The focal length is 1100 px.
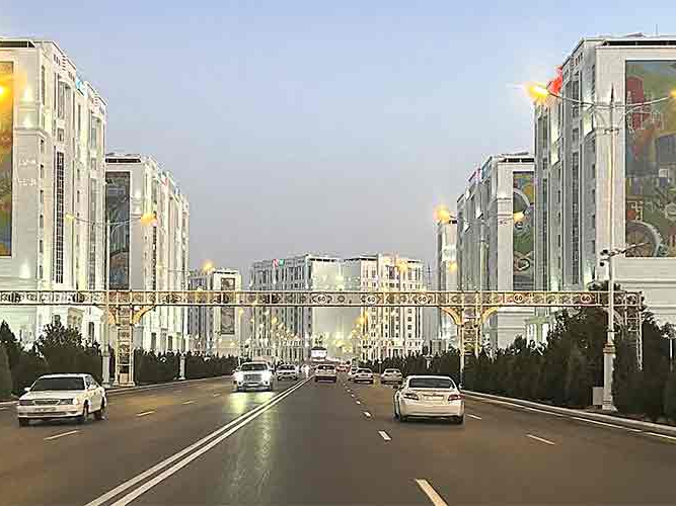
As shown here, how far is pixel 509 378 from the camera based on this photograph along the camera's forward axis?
5800cm

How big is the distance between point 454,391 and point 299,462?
1296cm

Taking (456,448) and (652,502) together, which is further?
(456,448)

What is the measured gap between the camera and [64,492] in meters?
14.8

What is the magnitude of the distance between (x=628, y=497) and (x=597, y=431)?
15876 mm

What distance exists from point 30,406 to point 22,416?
1.34 feet

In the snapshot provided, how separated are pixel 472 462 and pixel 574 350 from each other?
92.4ft

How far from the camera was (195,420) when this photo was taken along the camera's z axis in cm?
3277

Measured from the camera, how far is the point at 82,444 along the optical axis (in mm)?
23200

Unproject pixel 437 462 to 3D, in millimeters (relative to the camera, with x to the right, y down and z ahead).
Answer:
(1748, 3703, 19385)

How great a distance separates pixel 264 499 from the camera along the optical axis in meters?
14.2

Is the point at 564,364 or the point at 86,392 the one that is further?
the point at 564,364

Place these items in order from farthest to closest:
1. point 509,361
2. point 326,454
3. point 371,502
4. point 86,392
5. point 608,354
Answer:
1. point 509,361
2. point 608,354
3. point 86,392
4. point 326,454
5. point 371,502

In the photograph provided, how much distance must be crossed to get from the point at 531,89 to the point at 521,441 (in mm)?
18139

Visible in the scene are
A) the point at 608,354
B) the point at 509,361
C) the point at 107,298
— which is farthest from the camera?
the point at 107,298

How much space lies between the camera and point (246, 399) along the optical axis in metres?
50.2

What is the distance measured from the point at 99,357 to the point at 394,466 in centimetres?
5724

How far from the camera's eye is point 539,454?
2154 cm

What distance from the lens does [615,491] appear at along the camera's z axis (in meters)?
15.5

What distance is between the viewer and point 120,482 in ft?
52.7

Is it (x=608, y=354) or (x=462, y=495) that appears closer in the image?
(x=462, y=495)

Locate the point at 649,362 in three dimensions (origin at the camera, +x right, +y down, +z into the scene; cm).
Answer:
(1118, 395, 3980)

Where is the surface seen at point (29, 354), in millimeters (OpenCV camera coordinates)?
(-16488, 5452, 58308)
